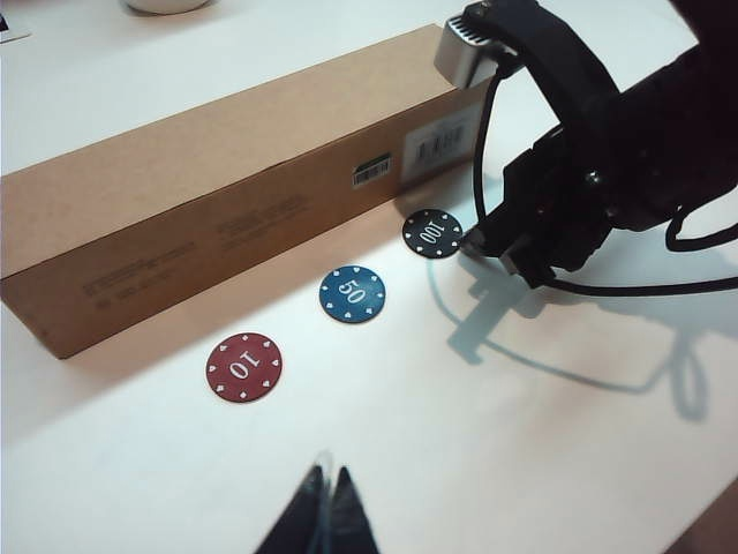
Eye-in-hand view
(1) Is it the blue chip at 352,291 or the black chip at 431,231 that is closer to the gripper's fingertips?
Solution: the blue chip
(2) For the black chip at 431,231 to reach the red chip at 245,364, which vertical direction in the image does it need to move?
Solution: down
(3) Will moving the gripper forward by 10 cm overshoot the box at 123,225 at the fingertips? (yes/no)
Solution: no
(4) I need the black chip at 431,231 at the red chip at 245,364. Do I move it left or right in the picture?
Solution: left
